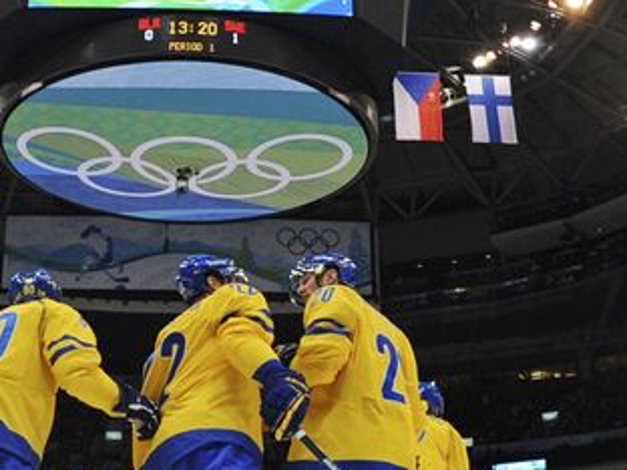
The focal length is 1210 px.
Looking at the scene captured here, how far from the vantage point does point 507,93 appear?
14.7 metres

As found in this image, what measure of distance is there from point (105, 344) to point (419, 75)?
1975 cm

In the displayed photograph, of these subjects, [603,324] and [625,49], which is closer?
[625,49]

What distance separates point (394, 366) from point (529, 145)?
2292 cm

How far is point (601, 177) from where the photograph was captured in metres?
28.1

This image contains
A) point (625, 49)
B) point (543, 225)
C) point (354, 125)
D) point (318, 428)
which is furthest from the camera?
point (543, 225)

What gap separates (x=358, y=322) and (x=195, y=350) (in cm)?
61

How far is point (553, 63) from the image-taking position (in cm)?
2353

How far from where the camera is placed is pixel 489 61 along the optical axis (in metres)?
23.4

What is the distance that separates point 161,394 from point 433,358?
89.4 feet

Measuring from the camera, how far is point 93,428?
3287cm

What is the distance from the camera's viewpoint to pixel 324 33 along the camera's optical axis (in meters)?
11.6

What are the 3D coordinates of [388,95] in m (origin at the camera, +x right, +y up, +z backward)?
(0.80, 1.48, -12.94)

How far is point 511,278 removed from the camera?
29.6 m

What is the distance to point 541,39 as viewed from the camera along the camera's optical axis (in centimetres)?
2259

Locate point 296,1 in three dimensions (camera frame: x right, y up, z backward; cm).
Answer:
(-14, 213, -1128)

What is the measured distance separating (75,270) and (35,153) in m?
9.31

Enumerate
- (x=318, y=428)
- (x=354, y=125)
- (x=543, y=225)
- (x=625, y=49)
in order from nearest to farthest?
(x=318, y=428)
(x=354, y=125)
(x=625, y=49)
(x=543, y=225)

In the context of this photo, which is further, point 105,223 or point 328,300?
point 105,223

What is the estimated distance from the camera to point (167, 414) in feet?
14.1

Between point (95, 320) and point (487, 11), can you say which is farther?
point (95, 320)

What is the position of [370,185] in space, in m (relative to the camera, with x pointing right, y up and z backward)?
(1.28, 1.09, -27.05)

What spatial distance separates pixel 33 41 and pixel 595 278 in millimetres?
18694
